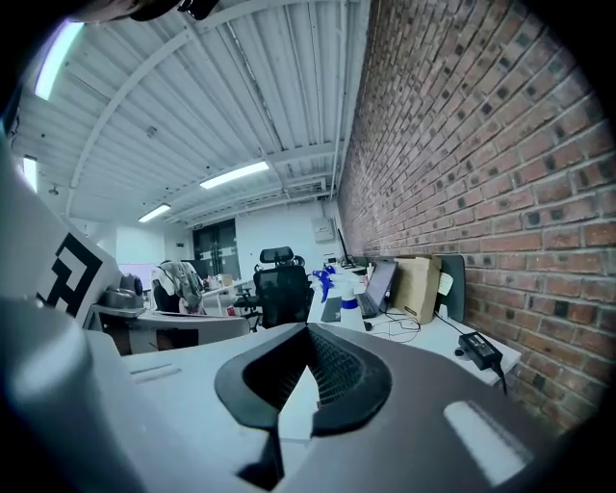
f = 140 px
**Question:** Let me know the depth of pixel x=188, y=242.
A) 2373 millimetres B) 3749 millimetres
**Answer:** B

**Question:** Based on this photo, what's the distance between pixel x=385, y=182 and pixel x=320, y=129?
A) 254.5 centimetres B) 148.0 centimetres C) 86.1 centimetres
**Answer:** B

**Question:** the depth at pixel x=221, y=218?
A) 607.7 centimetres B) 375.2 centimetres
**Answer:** B

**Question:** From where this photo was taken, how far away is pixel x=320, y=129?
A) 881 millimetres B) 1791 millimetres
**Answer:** B

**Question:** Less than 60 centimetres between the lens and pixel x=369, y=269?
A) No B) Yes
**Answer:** A

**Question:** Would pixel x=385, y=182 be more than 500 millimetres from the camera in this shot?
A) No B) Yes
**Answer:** B

